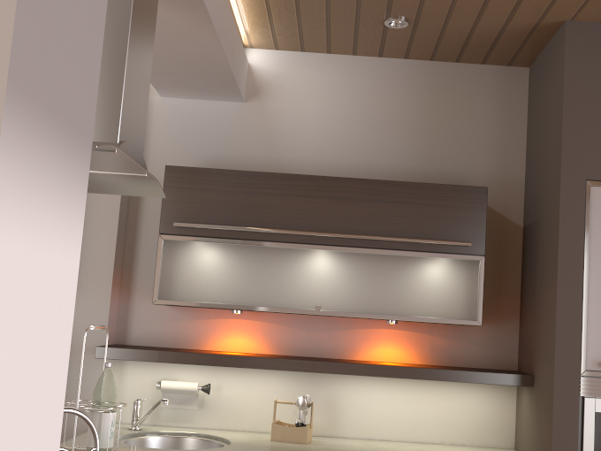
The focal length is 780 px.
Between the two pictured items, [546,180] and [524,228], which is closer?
[546,180]

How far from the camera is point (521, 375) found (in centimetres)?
326

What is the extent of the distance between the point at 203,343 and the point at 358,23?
1592 millimetres

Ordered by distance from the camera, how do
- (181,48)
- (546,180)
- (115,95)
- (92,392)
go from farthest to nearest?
(92,392) → (546,180) → (181,48) → (115,95)

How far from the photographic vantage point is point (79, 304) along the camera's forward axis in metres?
3.52

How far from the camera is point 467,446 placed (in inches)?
139

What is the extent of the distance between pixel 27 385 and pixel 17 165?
14.3 inches

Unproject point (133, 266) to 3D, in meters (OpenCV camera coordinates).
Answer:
(-0.77, 0.19, 3.68)

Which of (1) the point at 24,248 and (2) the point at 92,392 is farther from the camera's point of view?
(2) the point at 92,392

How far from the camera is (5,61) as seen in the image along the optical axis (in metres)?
1.15

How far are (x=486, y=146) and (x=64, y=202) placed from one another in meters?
2.64

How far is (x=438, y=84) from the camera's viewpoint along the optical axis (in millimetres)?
3729

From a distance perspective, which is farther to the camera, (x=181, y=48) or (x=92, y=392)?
(x=92, y=392)

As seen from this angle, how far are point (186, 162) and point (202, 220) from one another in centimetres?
47

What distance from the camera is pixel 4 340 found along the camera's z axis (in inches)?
47.3

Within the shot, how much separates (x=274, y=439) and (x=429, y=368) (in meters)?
0.73

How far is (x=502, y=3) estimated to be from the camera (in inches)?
119

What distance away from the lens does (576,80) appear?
3.09m

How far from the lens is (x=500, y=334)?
358 centimetres

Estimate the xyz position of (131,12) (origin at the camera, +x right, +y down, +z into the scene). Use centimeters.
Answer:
(-43, -54, 202)

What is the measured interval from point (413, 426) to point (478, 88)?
1616mm

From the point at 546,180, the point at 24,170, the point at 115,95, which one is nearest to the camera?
the point at 24,170

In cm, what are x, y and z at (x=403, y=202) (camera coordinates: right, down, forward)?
(44, -10, 335)
